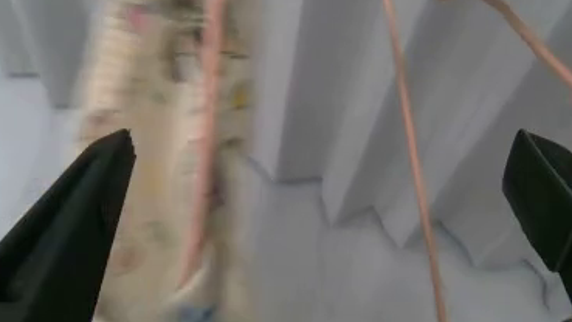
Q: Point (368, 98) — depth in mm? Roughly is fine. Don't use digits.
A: One thousand four millimetres
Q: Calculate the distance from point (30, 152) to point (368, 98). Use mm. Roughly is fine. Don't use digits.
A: Eight hundred ninety-three millimetres
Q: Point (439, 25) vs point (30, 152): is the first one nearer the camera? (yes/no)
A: Yes
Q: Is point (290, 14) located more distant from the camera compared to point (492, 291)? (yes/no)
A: No
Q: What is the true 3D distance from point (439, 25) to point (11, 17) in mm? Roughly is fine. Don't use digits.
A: One thousand sixty-five millimetres
